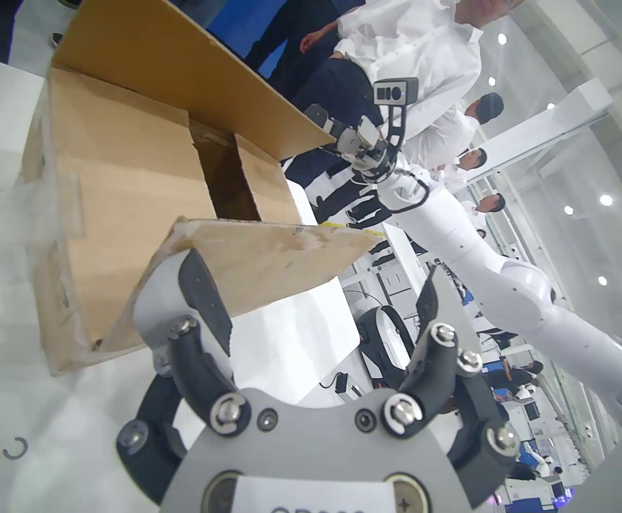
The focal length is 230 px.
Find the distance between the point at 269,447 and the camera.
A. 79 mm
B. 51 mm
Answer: B.
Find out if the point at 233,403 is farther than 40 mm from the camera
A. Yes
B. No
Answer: A.
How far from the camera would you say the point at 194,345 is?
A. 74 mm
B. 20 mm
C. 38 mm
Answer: A.
